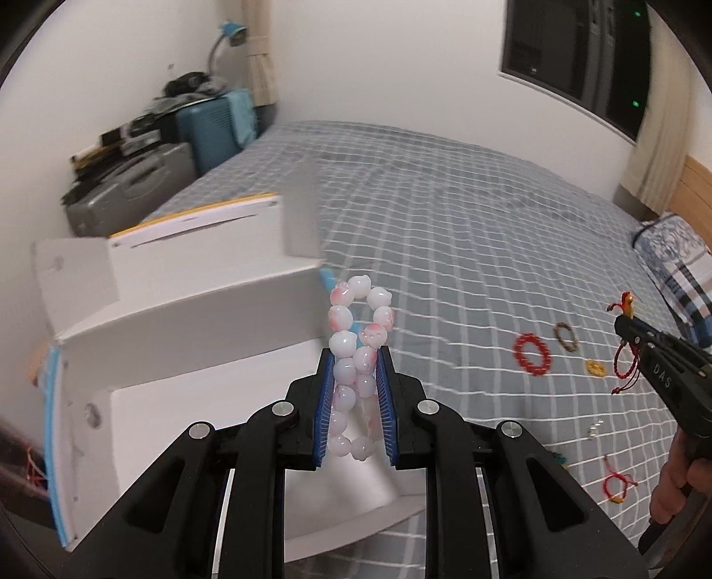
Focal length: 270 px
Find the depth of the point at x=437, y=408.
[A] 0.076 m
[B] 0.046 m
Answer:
[A]
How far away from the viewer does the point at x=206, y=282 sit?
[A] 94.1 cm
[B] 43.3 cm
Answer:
[B]
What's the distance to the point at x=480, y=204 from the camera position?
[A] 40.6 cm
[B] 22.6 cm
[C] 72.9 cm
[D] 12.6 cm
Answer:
[C]
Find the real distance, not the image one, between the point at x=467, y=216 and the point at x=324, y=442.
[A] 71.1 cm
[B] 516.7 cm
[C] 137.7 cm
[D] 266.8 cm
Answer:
[A]
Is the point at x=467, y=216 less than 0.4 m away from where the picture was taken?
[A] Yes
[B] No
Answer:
[B]
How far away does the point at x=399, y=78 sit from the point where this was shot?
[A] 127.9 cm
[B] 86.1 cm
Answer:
[B]
